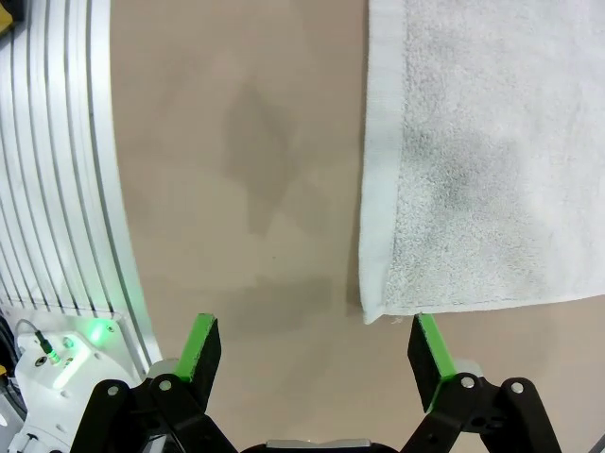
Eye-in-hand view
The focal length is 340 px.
depth to point <108, 361> = 37.8 centimetres.
depth to point <189, 360> = 10.5 centimetres.
depth to point <309, 13> = 13.3 centimetres.
depth to point <115, 351> = 37.9 centimetres.
depth to point <464, 256> = 18.1 centimetres.
depth to point <417, 262> = 18.2 centimetres.
